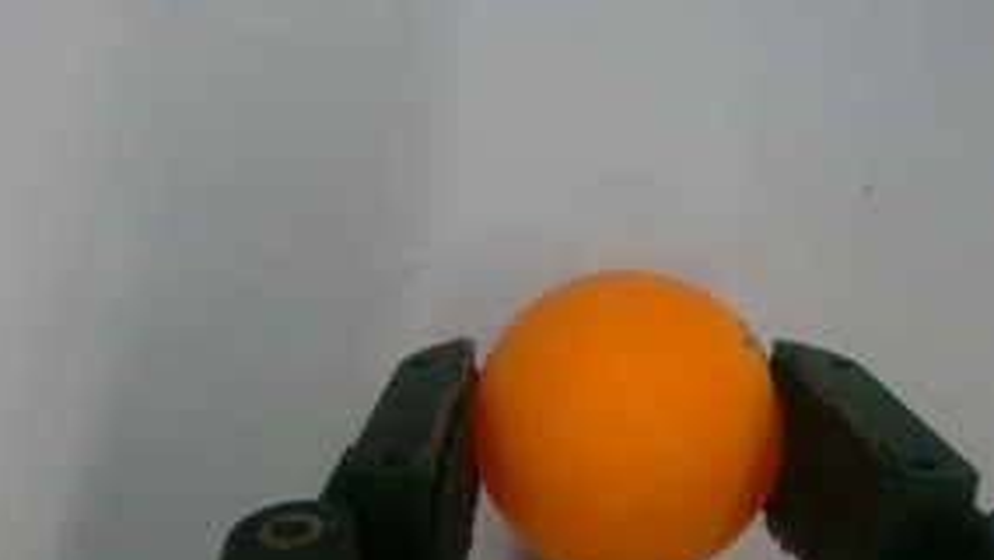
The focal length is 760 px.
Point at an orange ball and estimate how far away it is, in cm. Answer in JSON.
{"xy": [624, 404], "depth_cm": 7.6}
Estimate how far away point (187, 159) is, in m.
0.157
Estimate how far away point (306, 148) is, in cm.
15.6
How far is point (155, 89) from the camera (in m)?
0.161
